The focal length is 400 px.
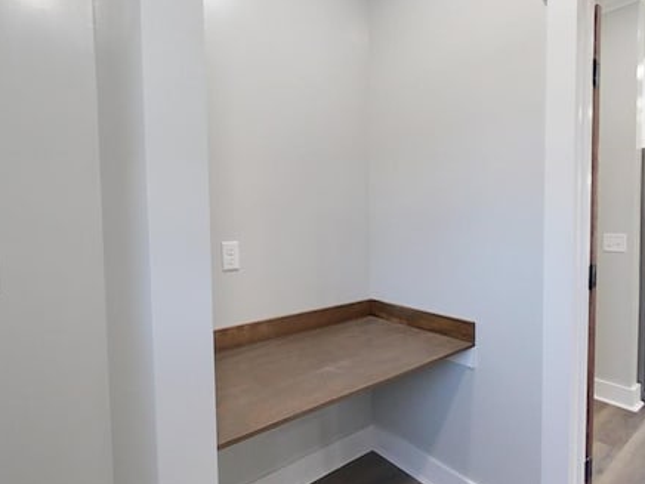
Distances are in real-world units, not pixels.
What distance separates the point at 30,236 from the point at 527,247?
1.78 meters

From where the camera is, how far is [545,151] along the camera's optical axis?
5.00 feet

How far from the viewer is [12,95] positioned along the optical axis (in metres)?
1.18

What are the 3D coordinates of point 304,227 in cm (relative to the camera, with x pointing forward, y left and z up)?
(202, 10, 8)

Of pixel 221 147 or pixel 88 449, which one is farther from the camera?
pixel 221 147

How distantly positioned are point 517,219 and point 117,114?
4.88 feet

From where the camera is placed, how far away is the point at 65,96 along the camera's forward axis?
4.17ft

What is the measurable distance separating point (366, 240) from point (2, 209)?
5.50ft

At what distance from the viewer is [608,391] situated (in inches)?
119

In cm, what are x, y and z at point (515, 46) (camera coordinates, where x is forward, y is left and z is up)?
(161, -76, 78)

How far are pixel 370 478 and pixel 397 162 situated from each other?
166 cm

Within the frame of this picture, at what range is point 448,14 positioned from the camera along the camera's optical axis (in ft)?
6.05

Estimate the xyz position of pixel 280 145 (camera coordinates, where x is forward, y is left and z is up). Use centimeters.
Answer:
(190, 21, 46)

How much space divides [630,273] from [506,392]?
1802 mm

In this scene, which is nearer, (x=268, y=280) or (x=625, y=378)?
(x=268, y=280)

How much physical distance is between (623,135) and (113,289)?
3298mm

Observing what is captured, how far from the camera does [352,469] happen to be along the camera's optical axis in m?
2.16

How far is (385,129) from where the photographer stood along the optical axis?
2182mm

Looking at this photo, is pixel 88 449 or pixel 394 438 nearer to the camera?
pixel 88 449

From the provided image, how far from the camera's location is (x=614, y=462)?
2.30 meters

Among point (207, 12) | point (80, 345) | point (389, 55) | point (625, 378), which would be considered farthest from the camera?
point (625, 378)

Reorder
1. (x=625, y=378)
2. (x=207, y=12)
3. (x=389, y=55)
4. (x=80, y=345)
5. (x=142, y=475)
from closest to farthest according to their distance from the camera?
(x=142, y=475)
(x=80, y=345)
(x=207, y=12)
(x=389, y=55)
(x=625, y=378)

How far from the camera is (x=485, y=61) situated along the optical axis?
171 cm
